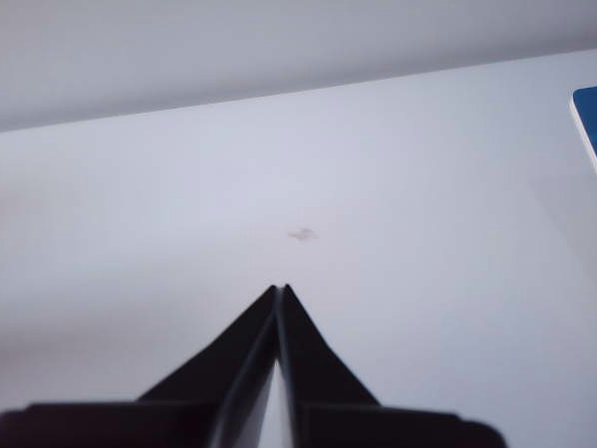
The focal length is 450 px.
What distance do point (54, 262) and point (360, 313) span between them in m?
0.28

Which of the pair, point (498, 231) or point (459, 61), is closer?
point (498, 231)

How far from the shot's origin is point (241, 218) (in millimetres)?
412

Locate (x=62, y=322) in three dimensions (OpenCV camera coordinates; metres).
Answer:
(-0.196, 0.082, 0.381)

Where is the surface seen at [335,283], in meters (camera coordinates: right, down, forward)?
(0.030, 0.048, 0.368)

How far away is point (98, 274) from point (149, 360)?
9.6cm

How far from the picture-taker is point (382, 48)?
50.4cm

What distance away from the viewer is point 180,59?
20.11 inches

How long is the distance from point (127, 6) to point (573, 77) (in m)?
0.46

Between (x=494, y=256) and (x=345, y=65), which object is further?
(x=345, y=65)

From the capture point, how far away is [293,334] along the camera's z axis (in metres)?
0.09

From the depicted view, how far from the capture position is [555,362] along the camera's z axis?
0.31m

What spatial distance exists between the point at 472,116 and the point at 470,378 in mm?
253

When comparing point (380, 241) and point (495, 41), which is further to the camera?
point (495, 41)

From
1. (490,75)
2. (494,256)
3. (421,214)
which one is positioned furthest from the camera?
(490,75)

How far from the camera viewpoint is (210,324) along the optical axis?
14.46 inches

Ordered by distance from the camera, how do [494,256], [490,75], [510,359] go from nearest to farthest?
[510,359] < [494,256] < [490,75]

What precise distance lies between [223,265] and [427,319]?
17.3 centimetres

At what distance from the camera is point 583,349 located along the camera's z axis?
12.26 inches

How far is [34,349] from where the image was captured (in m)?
0.37

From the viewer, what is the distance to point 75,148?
0.50 m

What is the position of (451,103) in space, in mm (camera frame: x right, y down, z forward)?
(157, -124, 462)

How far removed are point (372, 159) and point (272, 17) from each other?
19.1 centimetres
